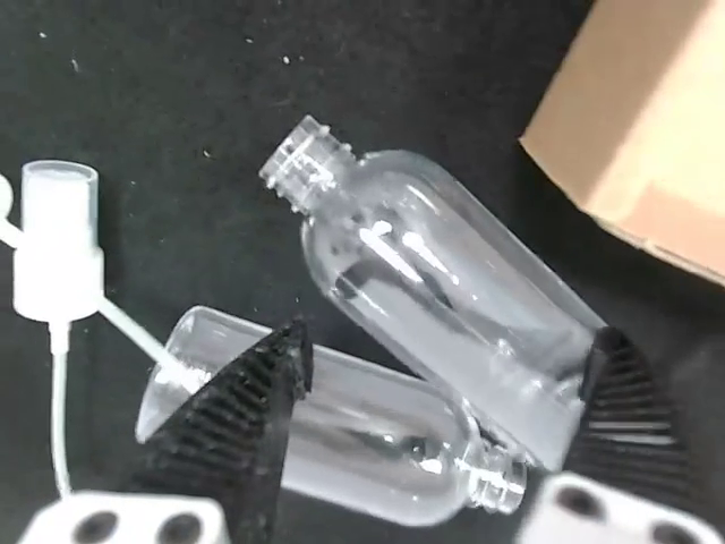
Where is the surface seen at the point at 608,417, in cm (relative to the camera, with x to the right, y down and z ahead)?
(4.5, 2.7, 9.1)

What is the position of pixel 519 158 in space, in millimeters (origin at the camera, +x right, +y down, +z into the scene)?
(44, -29, 138)

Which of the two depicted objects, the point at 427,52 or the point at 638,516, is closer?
the point at 638,516

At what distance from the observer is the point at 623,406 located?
93mm

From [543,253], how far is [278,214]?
0.078 metres

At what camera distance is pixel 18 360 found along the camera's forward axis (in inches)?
7.08

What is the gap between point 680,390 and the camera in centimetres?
17.4

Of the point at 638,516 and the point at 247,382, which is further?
the point at 247,382

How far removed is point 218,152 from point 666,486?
125mm

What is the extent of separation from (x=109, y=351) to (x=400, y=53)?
13.4 centimetres

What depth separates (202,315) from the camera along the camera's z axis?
159 millimetres

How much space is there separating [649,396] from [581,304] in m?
0.050

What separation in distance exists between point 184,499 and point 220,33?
10.4 cm

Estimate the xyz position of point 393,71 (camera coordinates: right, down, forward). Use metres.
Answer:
(0.009, -0.048, 0.127)

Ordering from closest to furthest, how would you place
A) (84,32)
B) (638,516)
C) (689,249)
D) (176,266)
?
(638,516) → (689,249) → (84,32) → (176,266)

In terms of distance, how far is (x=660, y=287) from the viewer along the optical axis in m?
0.156

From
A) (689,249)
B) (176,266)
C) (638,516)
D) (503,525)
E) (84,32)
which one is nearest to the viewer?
(638,516)

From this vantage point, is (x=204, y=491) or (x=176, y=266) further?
(x=176, y=266)

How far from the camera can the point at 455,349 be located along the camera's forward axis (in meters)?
0.124

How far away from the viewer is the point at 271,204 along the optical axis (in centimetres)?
14.9

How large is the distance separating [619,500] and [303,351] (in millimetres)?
71

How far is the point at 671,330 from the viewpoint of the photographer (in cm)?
16.3

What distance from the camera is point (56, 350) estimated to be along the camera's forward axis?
0.540 feet
